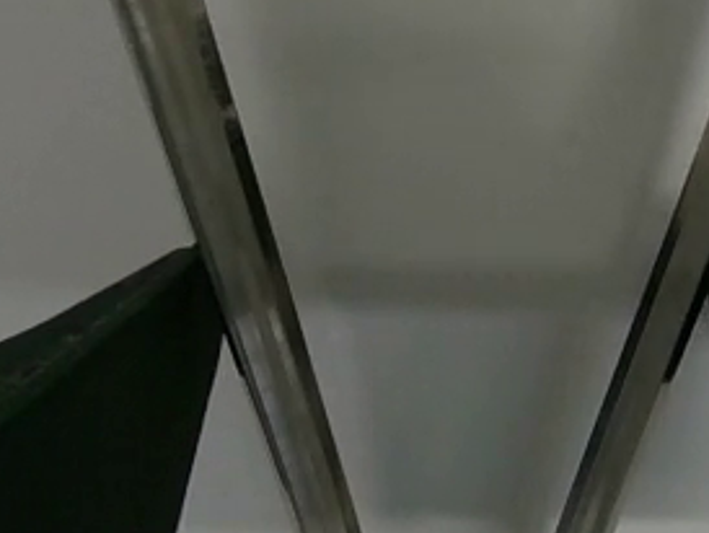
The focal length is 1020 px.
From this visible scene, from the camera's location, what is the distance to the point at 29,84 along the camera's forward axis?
0.506 feet

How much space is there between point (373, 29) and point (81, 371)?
0.060 meters

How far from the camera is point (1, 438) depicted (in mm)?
94

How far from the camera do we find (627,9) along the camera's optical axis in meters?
0.130

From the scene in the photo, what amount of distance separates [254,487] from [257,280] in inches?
1.73

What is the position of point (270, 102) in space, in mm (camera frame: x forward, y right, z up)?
(147, -12, 24)

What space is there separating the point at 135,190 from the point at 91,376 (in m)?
0.052

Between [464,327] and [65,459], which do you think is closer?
[65,459]

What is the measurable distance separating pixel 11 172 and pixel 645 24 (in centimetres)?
9.7

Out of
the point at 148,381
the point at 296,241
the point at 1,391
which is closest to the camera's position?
the point at 1,391

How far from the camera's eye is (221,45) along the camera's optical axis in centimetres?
14.5

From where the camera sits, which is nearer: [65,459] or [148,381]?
[65,459]

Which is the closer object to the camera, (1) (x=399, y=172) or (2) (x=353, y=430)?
(1) (x=399, y=172)

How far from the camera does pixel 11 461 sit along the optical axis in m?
0.096

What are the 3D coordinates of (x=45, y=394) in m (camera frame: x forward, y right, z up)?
(0.102, -0.028, -0.012)

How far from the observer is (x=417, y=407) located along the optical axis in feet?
0.543

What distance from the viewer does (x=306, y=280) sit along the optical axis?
15.9 cm

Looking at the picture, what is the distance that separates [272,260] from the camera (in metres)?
0.154

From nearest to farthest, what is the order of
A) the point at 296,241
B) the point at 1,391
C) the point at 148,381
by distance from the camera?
the point at 1,391
the point at 148,381
the point at 296,241

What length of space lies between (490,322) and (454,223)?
17mm

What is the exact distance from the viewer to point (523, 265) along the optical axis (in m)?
0.151

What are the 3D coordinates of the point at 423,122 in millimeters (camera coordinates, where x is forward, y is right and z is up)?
(144, 10, 21)

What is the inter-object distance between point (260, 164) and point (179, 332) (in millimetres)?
28
